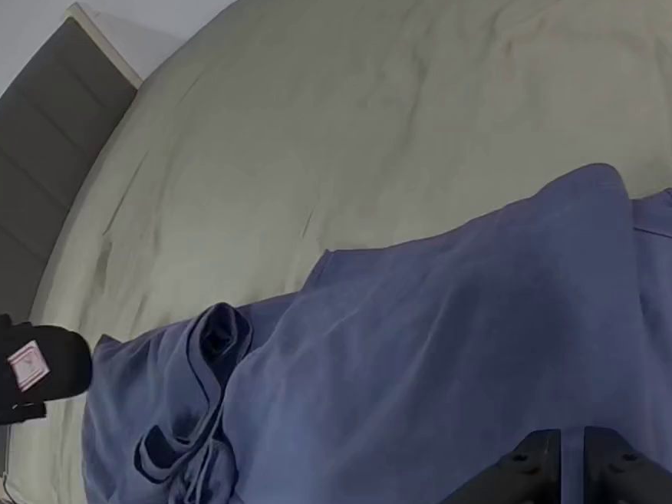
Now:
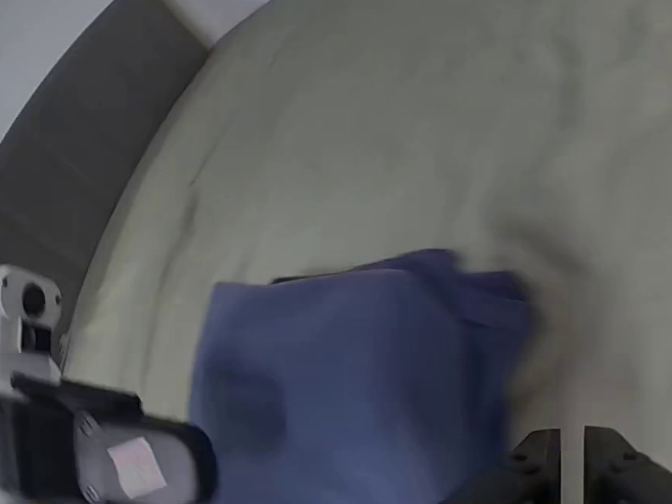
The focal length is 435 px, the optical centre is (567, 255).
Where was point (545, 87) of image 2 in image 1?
[398, 102]
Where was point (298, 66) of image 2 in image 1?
[203, 102]
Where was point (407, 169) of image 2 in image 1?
[273, 198]
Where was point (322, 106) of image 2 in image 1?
[216, 140]
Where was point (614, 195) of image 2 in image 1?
[445, 205]
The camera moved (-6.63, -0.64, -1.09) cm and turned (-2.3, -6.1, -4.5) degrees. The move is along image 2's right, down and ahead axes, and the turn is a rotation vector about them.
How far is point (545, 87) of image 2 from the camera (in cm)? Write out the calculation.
Same point in image 1: (398, 102)
Lens distortion: too large to triangulate
Depth ≈ 31.0 cm
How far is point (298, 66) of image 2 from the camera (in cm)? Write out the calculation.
Same point in image 1: (203, 102)
Lens distortion: too large to triangulate
Depth ≈ 49.8 cm
